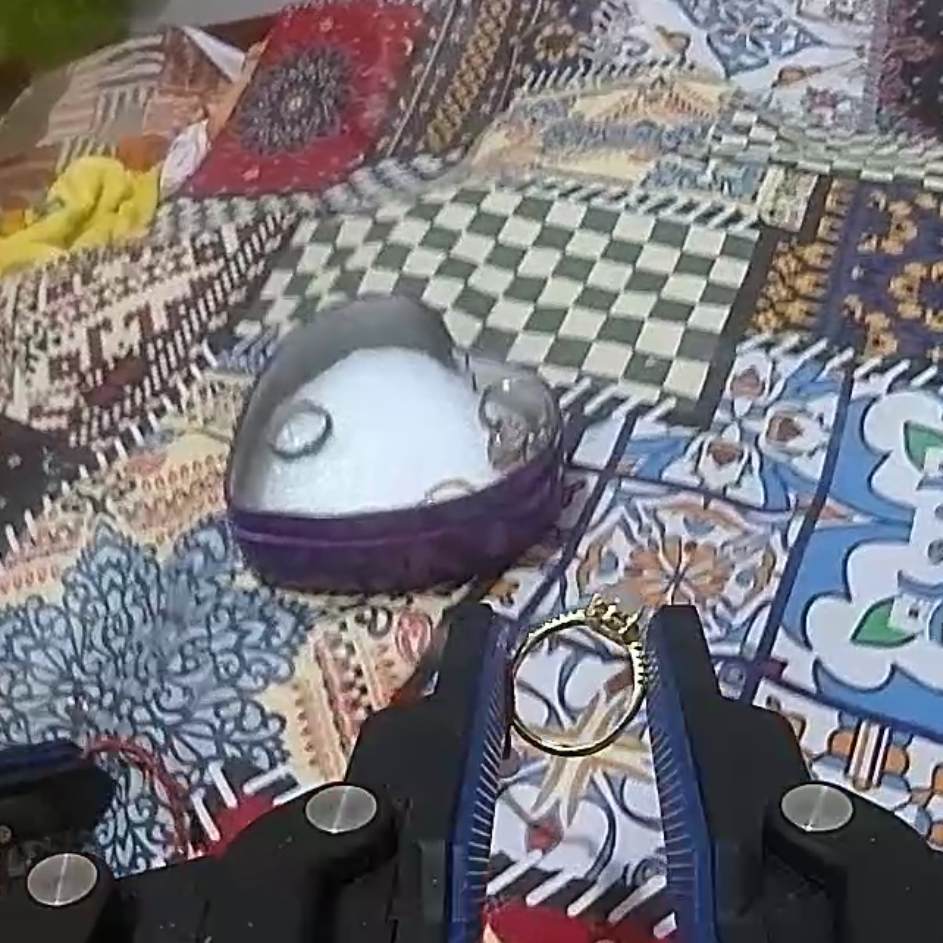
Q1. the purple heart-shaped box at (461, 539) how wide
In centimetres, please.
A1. 10.0

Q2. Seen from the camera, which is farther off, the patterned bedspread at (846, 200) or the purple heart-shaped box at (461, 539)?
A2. patterned bedspread

